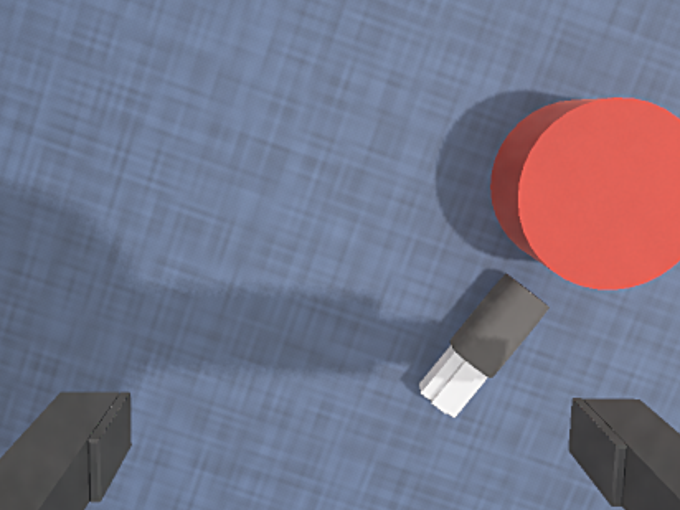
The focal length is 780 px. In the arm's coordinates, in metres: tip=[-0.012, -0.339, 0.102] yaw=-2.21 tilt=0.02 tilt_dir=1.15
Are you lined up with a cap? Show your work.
Cap: pixel (601, 190)
Going straight down, the gripper lands at: (345, 346)
Gap right in the picture ≈ 0.058 m
Gap up in the picture ≈ 0.049 m
Picture right, in the arm's axes = (cos(yaw), sin(yaw)) = (cos(-2.21), sin(-2.21)) = (-0.597, -0.803)
Picture up, in the arm's axes = (-sin(yaw), cos(yaw)) = (0.803, -0.597)
Move = gap right × picture right + gap up × picture up = 0.058 × (-0.597, -0.803) + 0.049 × (0.803, -0.597) = (0.005, -0.076) m
Goal = tip + move = (-0.012, -0.339) + (0.005, -0.076) = (-0.007, -0.415) m
Distance to move = √(0.005² + (-0.076)²) = 0.076 m
Lined up (within 0.02 m)? 0.076 ≥ 0.02, so no
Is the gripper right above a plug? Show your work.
Plug: pixel (482, 344)
Going straight down, the gripper lands at: (345, 346)
Gap right in the picture ≈ 0.037 m
Gap up in the picture ≈ 0.006 m
Picture right, in the arm's axes = (cos(yaw), sin(yaw)) = (cos(-2.21), sin(-2.21)) = (-0.597, -0.803)
Picture up, in the arm's axes = (-sin(yaw), cos(yaw)) = (0.803, -0.597)
Move = gap right × picture right + gap up × picture up = 0.037 × (-0.597, -0.803) + 0.006 × (0.803, -0.597) = (-0.017, -0.033) m
Goal = tip + move = (-0.012, -0.339) + (-0.017, -0.033) = (-0.029, -0.372) m
Distance to move = √((-0.017)² + (-0.033)²) = 0.037 m
Lined up (within 0.02 m)? 0.037 ≥ 0.02, so no
